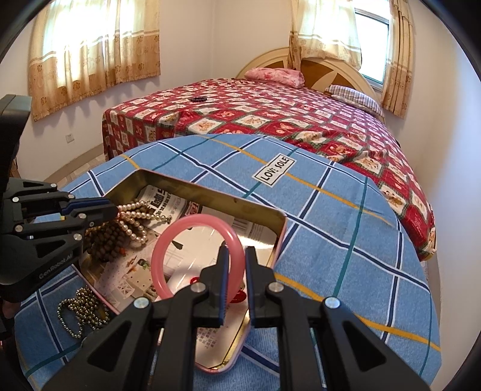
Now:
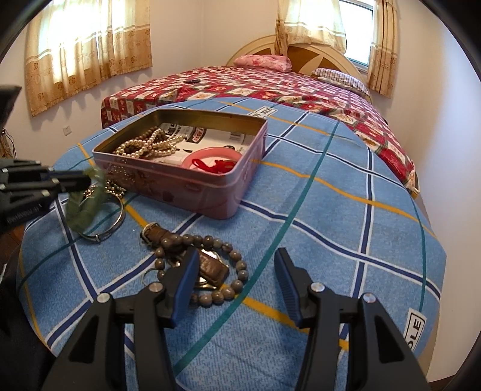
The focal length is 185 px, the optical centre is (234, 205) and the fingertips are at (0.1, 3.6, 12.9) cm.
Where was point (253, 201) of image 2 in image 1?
[254, 347]
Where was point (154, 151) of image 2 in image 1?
[134, 238]
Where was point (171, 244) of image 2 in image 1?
out of view
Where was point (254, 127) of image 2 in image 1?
[265, 215]
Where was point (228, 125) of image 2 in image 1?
[231, 207]
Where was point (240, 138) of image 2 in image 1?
[246, 227]
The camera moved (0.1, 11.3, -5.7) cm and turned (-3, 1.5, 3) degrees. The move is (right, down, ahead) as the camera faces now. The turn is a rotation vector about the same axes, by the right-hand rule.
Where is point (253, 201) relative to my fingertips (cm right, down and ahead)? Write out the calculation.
Same point in image 1: (254, 347)
Lens distortion: too large to triangulate
Estimated depth: about 18.0 cm
Right of the camera = (x - centre x) * depth / focal length = (253 - 234) * 18.0 / 185 = 1.8 cm
Down from the camera = (y - centre y) * depth / focal length = (201 - 205) * 18.0 / 185 = -0.4 cm
From the fingertips = (right, down, depth) - fingertips = (1.8, -0.4, 18.0) - (0.1, 3.6, 12.9) = (1.7, -4.0, 5.1) cm
Between the fingers? no
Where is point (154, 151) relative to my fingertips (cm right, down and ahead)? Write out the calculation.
Same point in image 1: (134, 238)
Lens distortion: too large to triangulate
Estimated depth: about 23.4 cm
Right of the camera: about -11.3 cm
Down from the camera: about -7.6 cm
From the fingertips = (right, down, depth) - fingertips = (-11.3, -7.6, 23.4) - (0.1, 3.6, 12.9) = (-11.4, -11.2, 10.5) cm
Between the fingers? no
